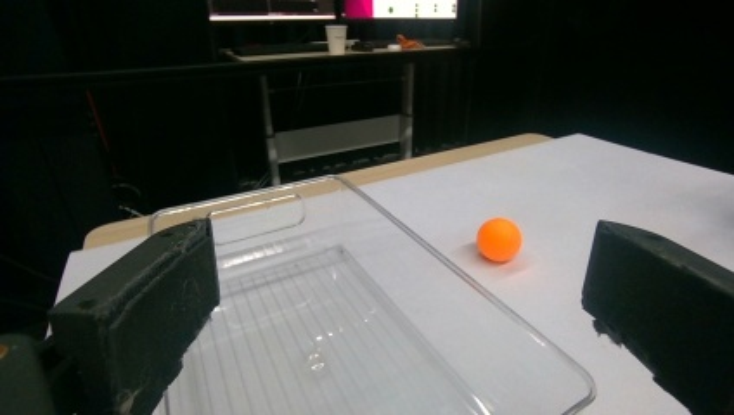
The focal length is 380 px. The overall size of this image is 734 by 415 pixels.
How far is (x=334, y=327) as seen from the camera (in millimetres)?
286

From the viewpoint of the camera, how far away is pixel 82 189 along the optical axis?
1.19 m

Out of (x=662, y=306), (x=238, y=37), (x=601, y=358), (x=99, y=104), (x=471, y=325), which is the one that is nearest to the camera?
(x=662, y=306)

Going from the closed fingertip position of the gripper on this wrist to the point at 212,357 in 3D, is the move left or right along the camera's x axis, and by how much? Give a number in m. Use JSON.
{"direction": "left", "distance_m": 0.119}

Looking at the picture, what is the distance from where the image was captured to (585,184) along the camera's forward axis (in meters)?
0.52

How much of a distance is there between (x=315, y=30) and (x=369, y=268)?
1.80m

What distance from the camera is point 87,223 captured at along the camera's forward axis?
1.23 metres

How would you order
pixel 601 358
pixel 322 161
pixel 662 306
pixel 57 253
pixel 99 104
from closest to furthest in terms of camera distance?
pixel 662 306, pixel 601 358, pixel 57 253, pixel 99 104, pixel 322 161

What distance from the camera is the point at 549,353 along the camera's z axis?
16.8cm

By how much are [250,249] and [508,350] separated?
0.898 feet

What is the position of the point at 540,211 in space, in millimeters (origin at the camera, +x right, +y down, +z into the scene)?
(207, 5, 447)

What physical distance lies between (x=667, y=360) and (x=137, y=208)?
1.70 metres

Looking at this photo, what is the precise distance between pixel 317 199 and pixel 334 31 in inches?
47.39

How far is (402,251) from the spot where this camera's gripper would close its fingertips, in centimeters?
16.5

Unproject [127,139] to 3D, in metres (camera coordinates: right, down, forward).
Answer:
(-0.897, -0.257, 1.395)

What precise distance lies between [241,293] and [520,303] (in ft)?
0.78

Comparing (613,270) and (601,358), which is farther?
(601,358)

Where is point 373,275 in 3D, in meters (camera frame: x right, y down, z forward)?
(0.005, 0.061, 0.338)

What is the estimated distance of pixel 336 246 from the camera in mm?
386

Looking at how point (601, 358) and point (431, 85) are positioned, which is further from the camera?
point (431, 85)

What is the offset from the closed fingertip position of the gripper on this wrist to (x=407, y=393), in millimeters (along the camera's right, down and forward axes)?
(16, 109, 122)

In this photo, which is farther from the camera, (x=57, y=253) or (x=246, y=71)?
(x=57, y=253)

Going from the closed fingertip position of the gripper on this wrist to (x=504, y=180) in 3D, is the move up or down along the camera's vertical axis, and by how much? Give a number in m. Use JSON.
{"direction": "up", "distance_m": 0.046}

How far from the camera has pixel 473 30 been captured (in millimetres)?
1843

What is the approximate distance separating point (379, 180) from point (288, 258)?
0.26m

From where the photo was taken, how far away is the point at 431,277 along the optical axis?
24.8 centimetres

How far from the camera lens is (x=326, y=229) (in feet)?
1.27
